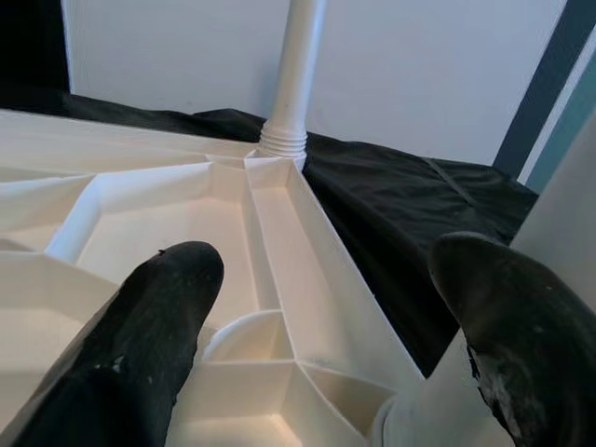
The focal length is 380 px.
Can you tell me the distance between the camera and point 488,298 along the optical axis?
0.077 meters

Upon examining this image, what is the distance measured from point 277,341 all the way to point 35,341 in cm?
8.5

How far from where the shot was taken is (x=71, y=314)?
5.64 inches

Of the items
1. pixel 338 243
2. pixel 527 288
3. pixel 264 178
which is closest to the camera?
pixel 527 288

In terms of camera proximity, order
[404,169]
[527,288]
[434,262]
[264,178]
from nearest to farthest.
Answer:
[527,288], [434,262], [264,178], [404,169]

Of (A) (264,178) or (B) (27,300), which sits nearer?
(B) (27,300)

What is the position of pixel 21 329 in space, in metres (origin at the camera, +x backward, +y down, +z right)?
(-0.133, 0.039, -0.098)

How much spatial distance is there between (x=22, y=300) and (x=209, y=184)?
153 mm

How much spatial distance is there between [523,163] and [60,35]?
0.715 m

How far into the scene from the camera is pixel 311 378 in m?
0.124

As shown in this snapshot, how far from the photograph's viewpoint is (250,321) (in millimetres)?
140

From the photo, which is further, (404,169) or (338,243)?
(404,169)

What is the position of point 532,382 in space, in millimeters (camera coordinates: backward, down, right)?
(-64, 28, 40)

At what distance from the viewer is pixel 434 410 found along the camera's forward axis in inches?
3.97

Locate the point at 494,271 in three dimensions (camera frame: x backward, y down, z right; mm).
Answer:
(-77, 11, 40)

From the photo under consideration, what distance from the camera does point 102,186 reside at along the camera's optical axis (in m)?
0.224

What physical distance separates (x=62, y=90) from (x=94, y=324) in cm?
54.5

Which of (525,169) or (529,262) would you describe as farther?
(525,169)

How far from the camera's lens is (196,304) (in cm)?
8.4

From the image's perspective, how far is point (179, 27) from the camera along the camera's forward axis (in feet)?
1.600

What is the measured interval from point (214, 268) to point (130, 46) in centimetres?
50.2

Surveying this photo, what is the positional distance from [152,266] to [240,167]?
0.749 ft

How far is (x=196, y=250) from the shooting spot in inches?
3.59
